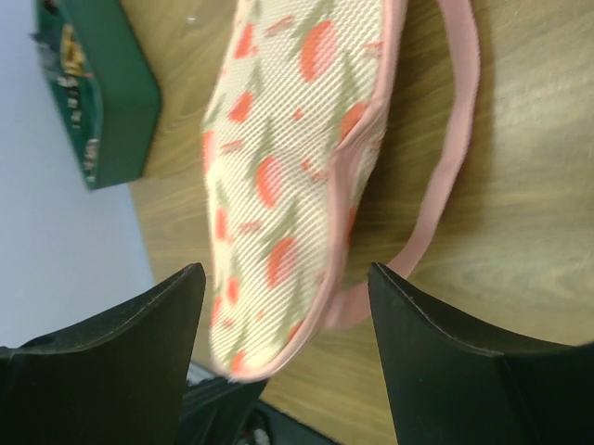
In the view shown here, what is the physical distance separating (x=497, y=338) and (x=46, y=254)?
767 millimetres

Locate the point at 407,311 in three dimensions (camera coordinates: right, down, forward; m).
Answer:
(0.028, 0.023, 0.094)

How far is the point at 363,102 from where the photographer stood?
171 mm

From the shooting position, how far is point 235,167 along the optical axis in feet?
0.739

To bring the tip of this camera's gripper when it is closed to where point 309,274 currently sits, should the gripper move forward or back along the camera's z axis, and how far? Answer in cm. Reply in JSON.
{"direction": "forward", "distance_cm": 3.7}

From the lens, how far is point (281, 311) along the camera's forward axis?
0.196 meters

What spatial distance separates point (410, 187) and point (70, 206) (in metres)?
0.671

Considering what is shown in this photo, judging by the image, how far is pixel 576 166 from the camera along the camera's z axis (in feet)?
0.556

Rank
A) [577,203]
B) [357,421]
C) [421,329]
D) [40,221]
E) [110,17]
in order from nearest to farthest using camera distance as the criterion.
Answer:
[421,329], [577,203], [357,421], [110,17], [40,221]

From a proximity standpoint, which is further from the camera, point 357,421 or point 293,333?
point 357,421

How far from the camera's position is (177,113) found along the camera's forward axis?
471 mm

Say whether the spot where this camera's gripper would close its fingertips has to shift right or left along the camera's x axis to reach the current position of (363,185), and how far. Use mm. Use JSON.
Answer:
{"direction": "right", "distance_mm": 41}

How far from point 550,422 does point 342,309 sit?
15.9cm

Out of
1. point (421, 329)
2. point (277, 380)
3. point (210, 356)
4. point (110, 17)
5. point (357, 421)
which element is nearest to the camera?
point (421, 329)

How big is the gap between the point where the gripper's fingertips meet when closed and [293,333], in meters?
0.054

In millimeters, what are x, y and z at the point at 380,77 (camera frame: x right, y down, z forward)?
(37, -68, 167)

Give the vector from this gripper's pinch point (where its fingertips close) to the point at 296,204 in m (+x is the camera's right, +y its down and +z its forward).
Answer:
(0.004, -0.030, 0.044)

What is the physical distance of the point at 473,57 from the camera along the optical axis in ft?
0.630

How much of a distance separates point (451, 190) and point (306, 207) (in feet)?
0.306

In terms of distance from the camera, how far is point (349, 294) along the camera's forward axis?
0.207 meters

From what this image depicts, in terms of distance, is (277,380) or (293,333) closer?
(293,333)

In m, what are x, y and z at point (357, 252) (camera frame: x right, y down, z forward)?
(0.046, 0.022, 0.290)

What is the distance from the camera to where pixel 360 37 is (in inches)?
6.73

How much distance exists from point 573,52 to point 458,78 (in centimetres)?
5.3

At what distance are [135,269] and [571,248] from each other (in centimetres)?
74.3

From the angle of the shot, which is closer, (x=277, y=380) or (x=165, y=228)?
(x=277, y=380)

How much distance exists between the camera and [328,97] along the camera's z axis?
0.596 ft
